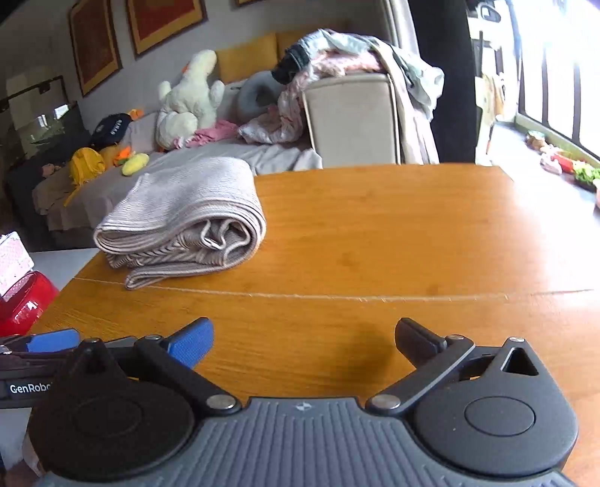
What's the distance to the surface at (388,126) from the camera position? 651 millimeters
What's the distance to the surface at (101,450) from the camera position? 32 millimeters
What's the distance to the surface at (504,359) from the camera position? 66 millimeters
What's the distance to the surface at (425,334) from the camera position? 105 millimeters
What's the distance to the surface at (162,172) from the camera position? 322 millimeters
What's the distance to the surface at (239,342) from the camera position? 177 millimeters
